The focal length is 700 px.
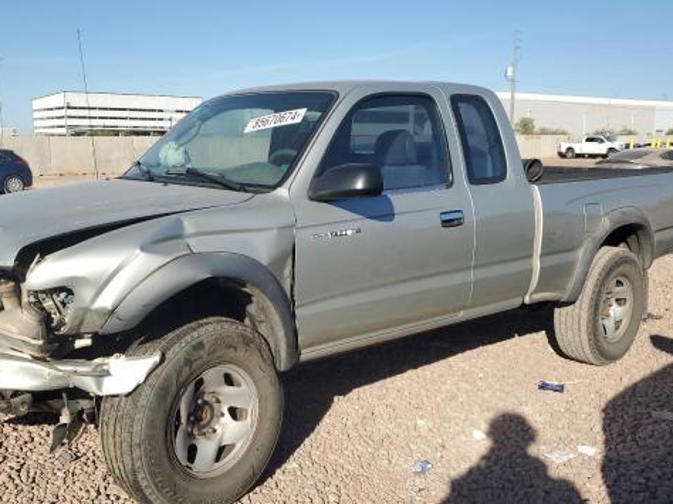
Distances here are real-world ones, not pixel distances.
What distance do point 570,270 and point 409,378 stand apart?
133cm

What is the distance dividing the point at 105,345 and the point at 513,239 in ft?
8.51

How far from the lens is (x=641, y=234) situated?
18.1 ft

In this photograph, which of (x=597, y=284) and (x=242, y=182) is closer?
(x=242, y=182)

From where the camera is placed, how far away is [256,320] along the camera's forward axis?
3331 mm

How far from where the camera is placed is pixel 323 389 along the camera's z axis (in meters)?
4.64

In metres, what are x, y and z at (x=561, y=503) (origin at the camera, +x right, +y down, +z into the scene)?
(1.05, 1.18, 3.29)

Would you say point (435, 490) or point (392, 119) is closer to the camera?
point (435, 490)

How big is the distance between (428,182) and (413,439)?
1.48 meters

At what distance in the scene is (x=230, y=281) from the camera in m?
3.10

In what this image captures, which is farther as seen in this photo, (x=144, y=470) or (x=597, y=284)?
(x=597, y=284)

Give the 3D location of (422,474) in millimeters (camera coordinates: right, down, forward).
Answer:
(441, 1148, 3573)

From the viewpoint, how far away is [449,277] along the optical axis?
13.4 ft

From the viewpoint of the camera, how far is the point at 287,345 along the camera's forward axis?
3330 mm

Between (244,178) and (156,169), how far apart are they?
30.2 inches

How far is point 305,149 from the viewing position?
3.59 metres

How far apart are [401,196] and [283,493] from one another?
5.54 feet

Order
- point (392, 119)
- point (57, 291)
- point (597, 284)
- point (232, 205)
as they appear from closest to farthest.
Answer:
point (57, 291)
point (232, 205)
point (392, 119)
point (597, 284)

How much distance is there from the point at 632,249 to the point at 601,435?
2.05m

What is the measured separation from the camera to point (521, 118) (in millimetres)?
72721

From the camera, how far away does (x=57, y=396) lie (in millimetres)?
2859

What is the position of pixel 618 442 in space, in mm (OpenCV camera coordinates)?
(1576, 1068, 3967)

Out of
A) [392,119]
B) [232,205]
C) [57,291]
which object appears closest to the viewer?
[57,291]
